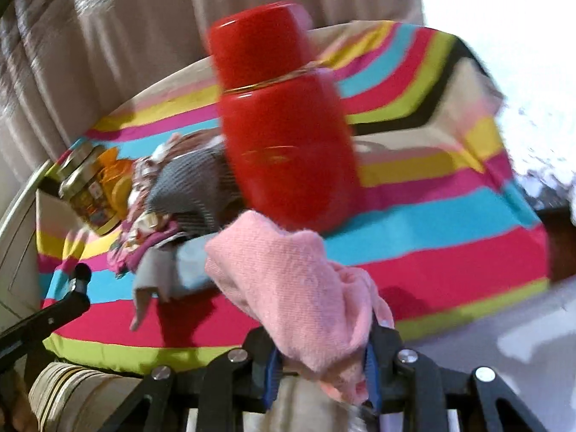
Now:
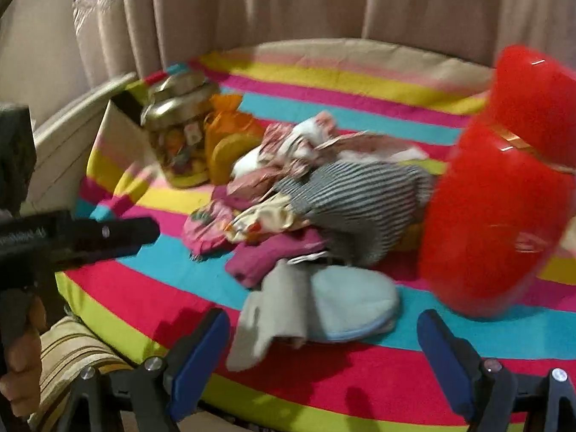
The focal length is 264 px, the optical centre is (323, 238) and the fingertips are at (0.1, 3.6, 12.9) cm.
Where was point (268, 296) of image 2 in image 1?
[138, 274]
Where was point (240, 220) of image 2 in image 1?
[130, 235]
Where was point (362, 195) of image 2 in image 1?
[173, 181]
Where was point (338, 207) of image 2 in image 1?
[161, 196]
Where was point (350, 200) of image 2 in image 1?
[166, 188]
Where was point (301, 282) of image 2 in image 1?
[165, 258]
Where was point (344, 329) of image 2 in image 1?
[196, 279]
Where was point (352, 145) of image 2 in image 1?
[181, 149]
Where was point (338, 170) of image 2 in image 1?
[164, 172]
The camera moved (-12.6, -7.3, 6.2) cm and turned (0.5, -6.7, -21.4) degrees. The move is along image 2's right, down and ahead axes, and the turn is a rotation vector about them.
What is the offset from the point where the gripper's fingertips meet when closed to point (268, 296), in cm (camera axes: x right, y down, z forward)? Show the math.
In image 1: (138, 274)
Lens distortion: too large to triangulate
Depth ≈ 19.1 cm
Right of the camera ≈ -4.1 cm
Down from the camera ≈ 4.3 cm
From the fingertips = (right, down, depth) − fingertips = (-4.1, 4.3, 19.1) − (0.1, 3.6, 12.9) = (-4.2, 0.7, 6.2) cm
Between the fingers? no
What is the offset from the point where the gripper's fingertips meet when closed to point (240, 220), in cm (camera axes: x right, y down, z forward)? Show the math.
In image 1: (130, 235)
Lens distortion: too large to triangulate
Depth ≈ 25.9 cm
Right of the camera ≈ -8.5 cm
Down from the camera ≈ -1.8 cm
From the fingertips = (right, down, depth) − fingertips = (-8.5, -1.8, 25.9) − (0.1, 3.6, 12.9) = (-8.6, -5.4, 13.0) cm
Between the fingers? no
